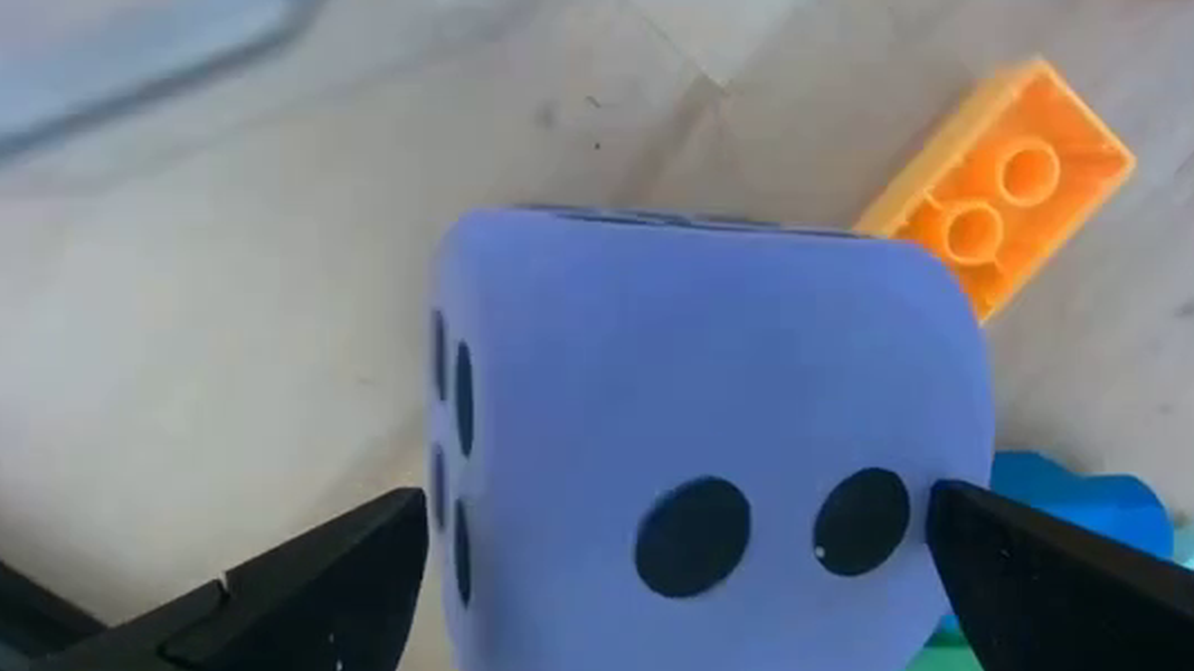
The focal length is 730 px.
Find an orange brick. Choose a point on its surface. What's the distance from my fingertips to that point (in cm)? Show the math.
Where the fingertips would meet: at (674, 507), depth ≈ 11.0 cm
Orange brick: at (998, 184), depth ≈ 14.3 cm
Ahead = object depth − fingertip depth = 14.3 − 11.0 = 3.3 cm
Right of the fingertips ≈ 6.8 cm
Down from the fingertips ≈ -5.8 cm
Distance = √(ahead² + right² + down²) = √(3.3² + 6.8² + (-5.8)²) = 9.5 cm
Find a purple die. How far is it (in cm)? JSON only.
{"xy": [714, 528], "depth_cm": 9.6}
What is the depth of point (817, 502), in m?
0.100
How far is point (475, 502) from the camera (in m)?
0.091
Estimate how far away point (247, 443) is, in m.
0.182
